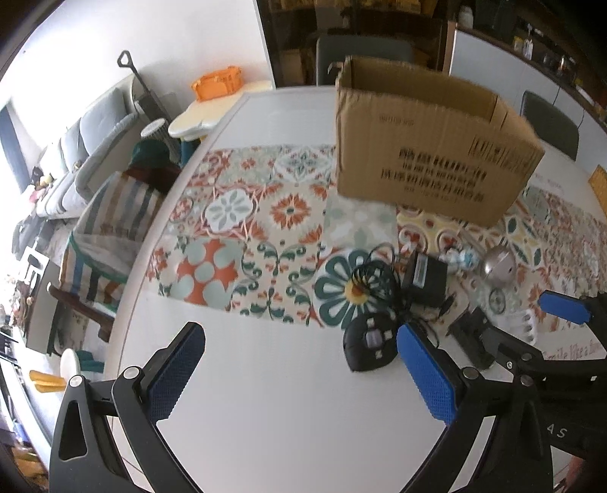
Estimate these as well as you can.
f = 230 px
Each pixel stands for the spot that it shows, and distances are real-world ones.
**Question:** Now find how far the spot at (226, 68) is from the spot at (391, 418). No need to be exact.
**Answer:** 71 inches.

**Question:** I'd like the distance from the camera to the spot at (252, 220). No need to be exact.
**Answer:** 12 inches.

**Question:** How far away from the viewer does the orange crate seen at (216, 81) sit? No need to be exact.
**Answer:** 41 inches.

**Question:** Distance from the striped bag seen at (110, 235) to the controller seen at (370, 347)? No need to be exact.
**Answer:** 17 inches.

